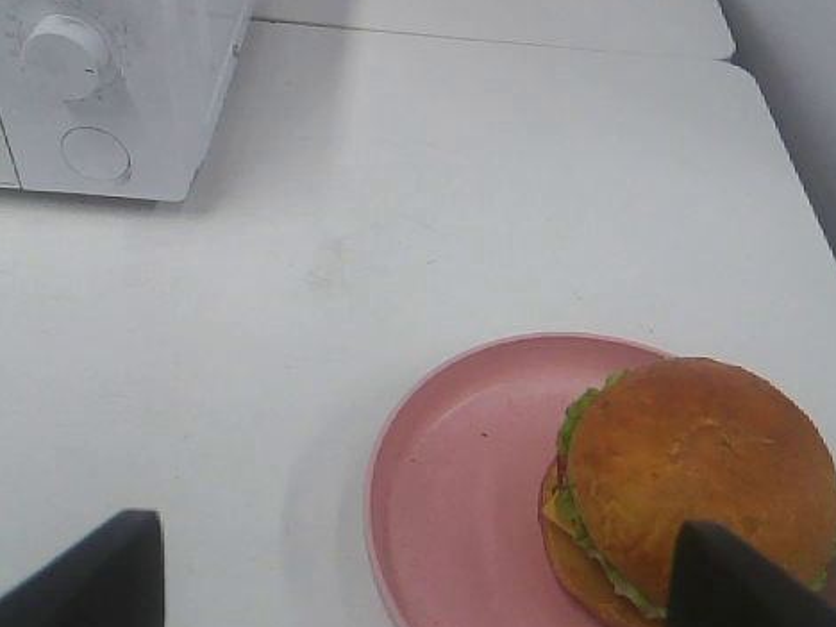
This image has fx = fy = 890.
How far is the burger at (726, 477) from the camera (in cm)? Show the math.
True size ≈ 11.1 cm
Edges: (546, 540), (826, 443)
Size in pixels = √((826 − 546)² + (540 − 443)²) = 296 px
Depth = focal length × true size / size in pixels = 890 × 11.1 / 296 = 33.4 cm
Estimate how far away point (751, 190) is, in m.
0.589
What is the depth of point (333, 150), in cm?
58.5
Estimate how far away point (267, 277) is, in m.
0.500
